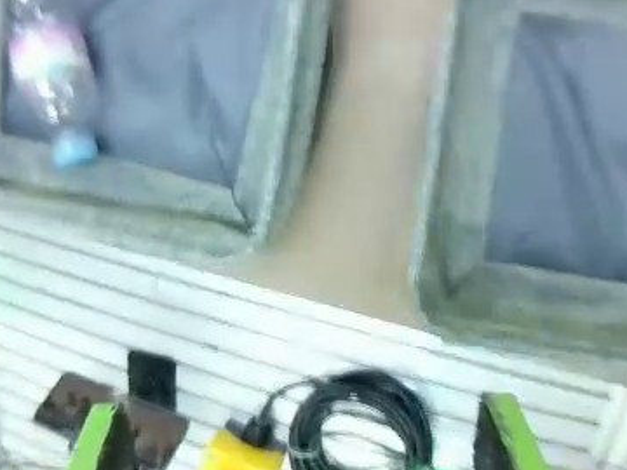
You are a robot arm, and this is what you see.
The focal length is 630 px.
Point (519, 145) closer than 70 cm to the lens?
Yes
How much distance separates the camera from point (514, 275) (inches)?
15.8 in
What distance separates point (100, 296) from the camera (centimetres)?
65.5 cm
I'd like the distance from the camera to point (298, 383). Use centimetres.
61.6 cm
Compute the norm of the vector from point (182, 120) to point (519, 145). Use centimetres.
23.0 cm
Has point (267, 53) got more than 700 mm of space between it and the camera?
No
